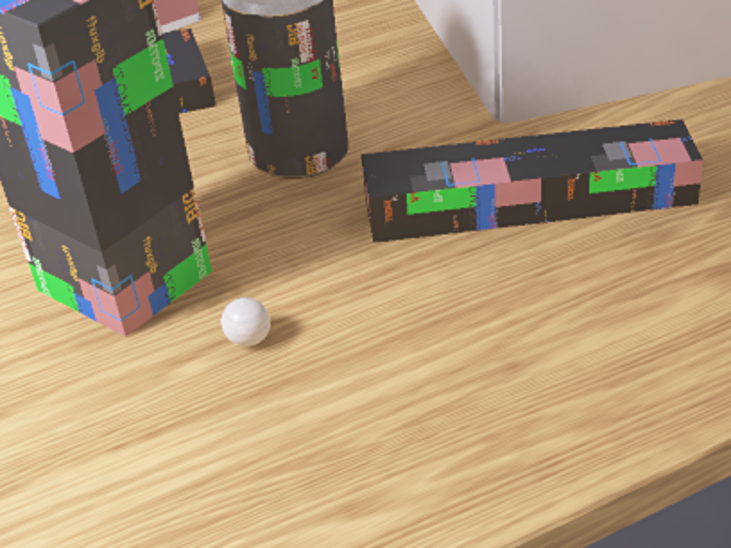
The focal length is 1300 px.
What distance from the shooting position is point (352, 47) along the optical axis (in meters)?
0.98

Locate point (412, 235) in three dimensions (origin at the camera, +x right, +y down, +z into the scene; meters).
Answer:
(0.029, -0.023, 0.790)

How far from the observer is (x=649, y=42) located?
0.87 m

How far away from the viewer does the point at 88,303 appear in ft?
2.45

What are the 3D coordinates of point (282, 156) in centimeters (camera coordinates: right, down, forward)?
(-5.2, -7.4, 83.6)

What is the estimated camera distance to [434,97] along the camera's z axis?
915 millimetres

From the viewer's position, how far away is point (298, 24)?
78.0cm

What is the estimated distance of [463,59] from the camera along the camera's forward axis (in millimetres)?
930

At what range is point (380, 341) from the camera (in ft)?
2.37

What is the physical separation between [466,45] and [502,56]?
0.219 feet

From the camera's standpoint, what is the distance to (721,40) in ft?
2.92

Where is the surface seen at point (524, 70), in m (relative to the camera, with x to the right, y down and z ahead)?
(0.105, -0.134, 0.861)

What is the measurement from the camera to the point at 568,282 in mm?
749

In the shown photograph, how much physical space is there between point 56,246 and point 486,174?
0.25m
